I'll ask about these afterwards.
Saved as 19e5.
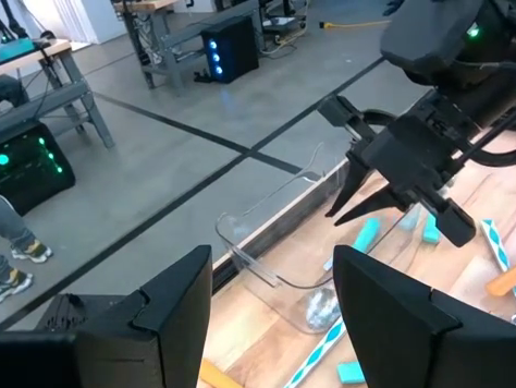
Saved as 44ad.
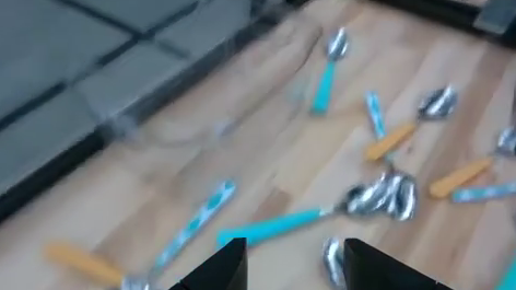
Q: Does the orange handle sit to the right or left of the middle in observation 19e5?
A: Right
